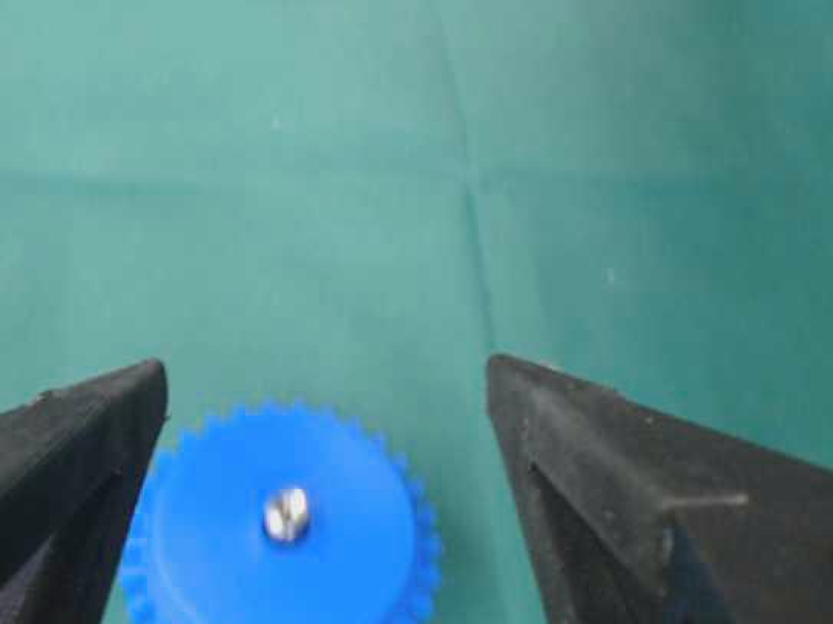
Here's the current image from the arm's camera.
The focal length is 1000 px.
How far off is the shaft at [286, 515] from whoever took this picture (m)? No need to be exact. ~0.26 m.
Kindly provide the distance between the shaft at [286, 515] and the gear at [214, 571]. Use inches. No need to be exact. ~1 in.
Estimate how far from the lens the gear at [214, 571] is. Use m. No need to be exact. ~0.25 m.
